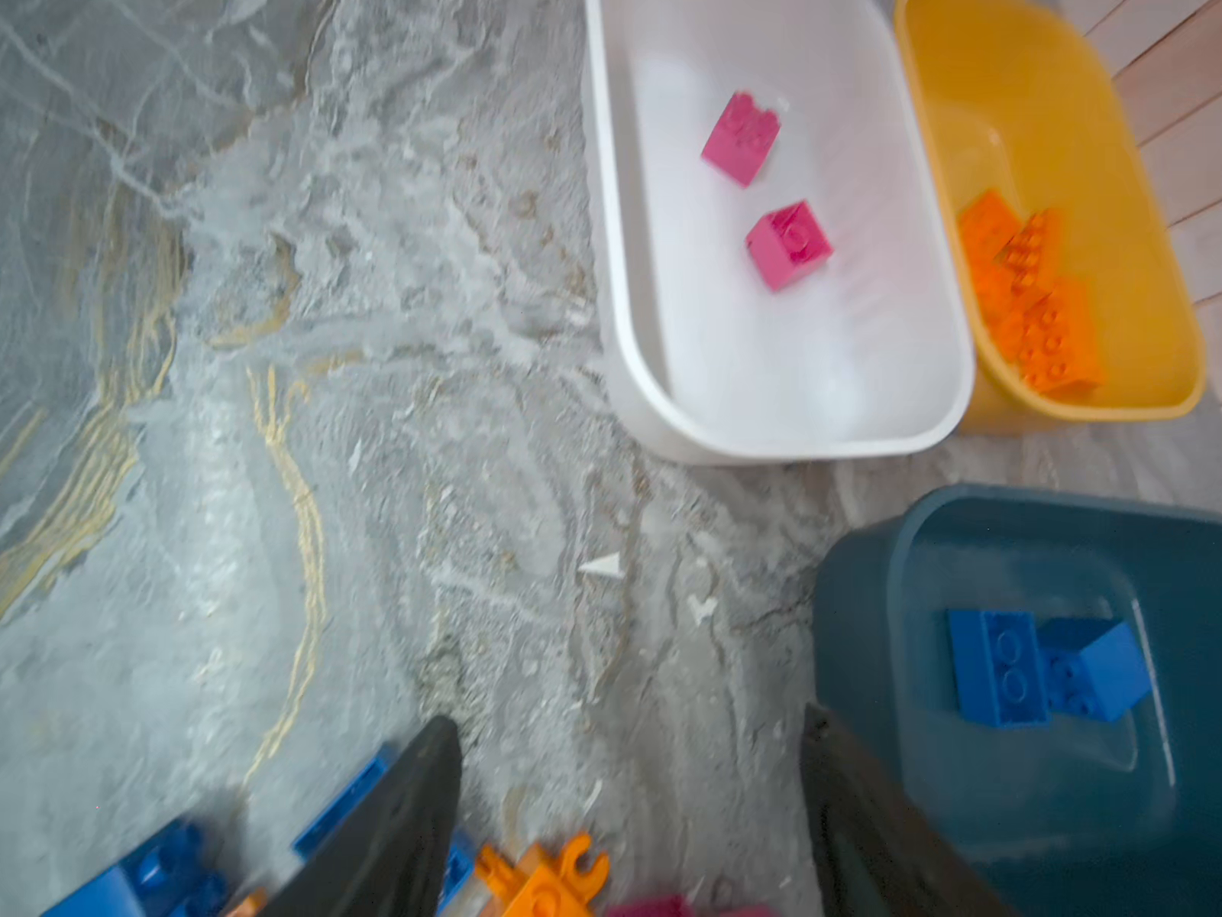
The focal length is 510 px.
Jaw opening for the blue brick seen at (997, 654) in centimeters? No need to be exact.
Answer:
4 cm.
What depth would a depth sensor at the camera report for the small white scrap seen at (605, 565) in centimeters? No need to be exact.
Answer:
23 cm.
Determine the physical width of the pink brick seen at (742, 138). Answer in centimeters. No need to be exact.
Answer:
3 cm.
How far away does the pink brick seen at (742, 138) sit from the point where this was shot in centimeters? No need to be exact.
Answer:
28 cm.
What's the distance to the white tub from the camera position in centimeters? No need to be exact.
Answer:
28 cm.
